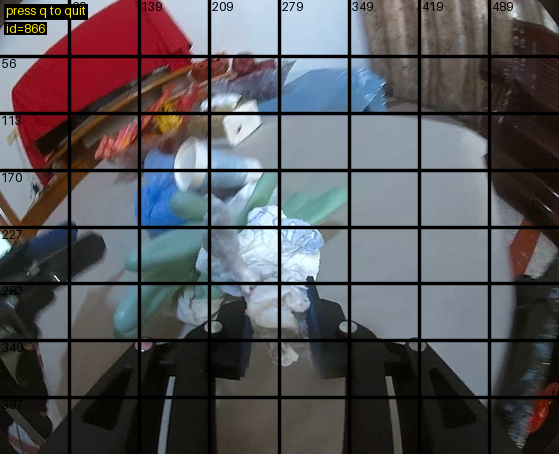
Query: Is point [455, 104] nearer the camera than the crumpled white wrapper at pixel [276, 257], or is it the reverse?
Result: The crumpled white wrapper at pixel [276, 257]
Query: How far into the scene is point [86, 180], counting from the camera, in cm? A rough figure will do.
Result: About 66cm
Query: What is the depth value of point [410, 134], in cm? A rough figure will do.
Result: About 26cm
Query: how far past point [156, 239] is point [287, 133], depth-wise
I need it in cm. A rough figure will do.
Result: About 22cm
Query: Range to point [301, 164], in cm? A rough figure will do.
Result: About 27cm
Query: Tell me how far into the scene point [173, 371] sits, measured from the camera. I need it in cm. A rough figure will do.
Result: About 6cm
